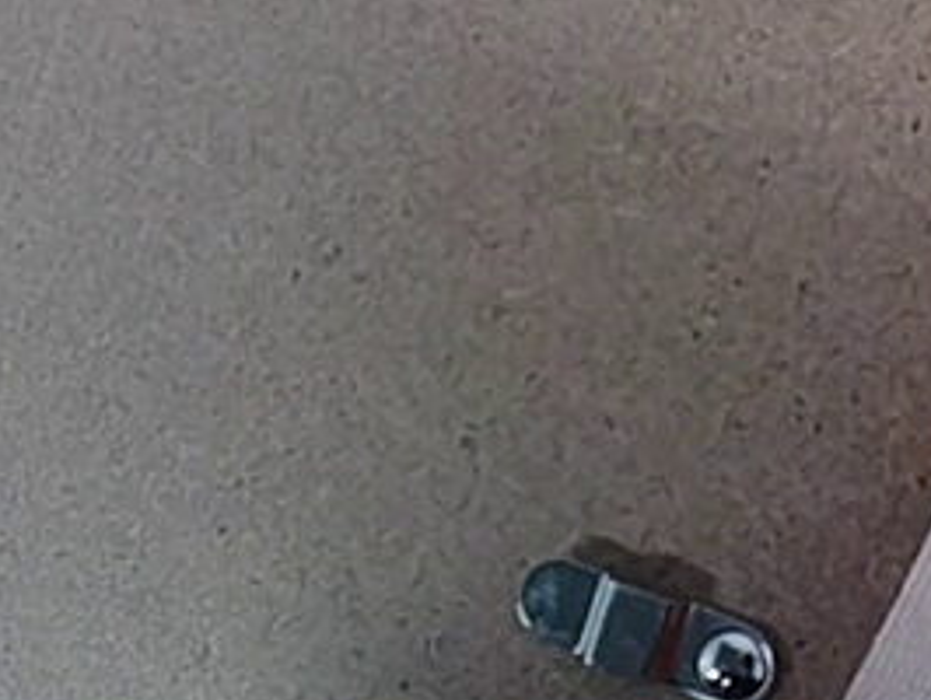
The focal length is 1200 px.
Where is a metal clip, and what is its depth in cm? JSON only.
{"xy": [614, 624], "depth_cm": 10.3}
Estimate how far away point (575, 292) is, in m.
0.112
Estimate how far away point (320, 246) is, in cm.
12.6
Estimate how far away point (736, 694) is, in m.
0.102
